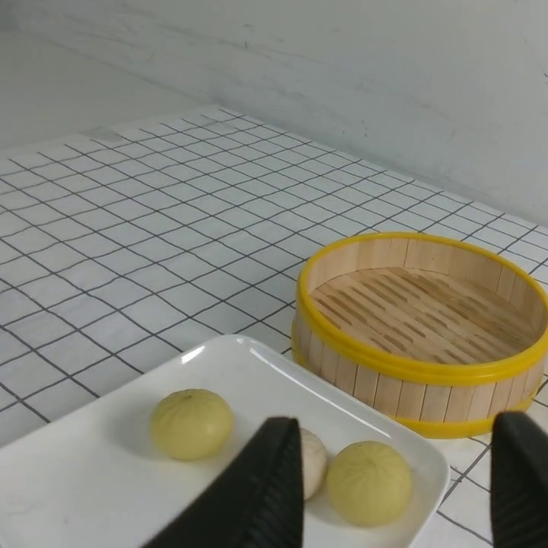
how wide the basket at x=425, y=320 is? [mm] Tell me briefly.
I'd put it at 223 millimeters.

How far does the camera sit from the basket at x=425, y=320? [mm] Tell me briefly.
Approximately 618 millimeters.

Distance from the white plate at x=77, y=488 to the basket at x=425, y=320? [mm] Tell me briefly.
Around 311 millimeters, point to point.

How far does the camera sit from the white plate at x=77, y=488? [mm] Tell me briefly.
The depth is 446 millimeters.

